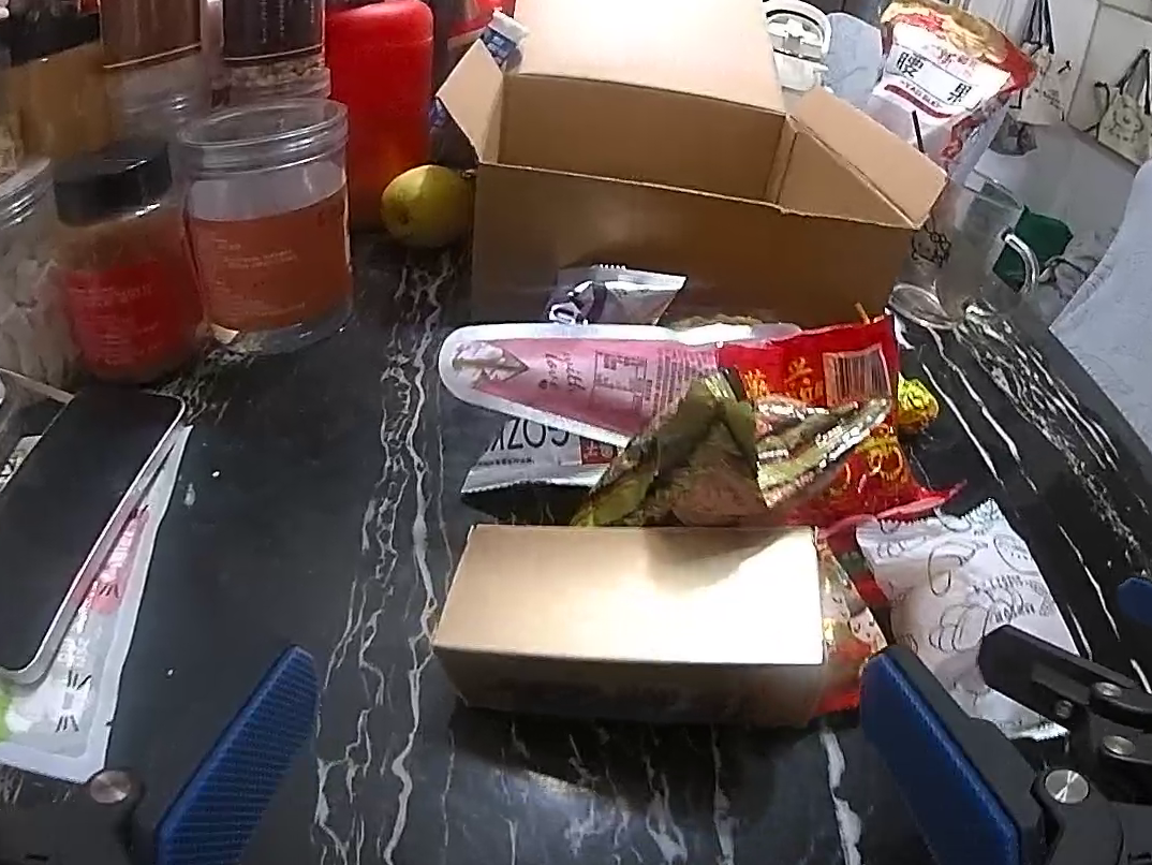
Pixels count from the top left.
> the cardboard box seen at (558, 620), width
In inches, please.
Approx. 2.1 inches.
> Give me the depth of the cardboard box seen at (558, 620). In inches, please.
Approx. 6.5 inches.
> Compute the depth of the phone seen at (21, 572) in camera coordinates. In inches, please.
Approx. 6.9 inches.
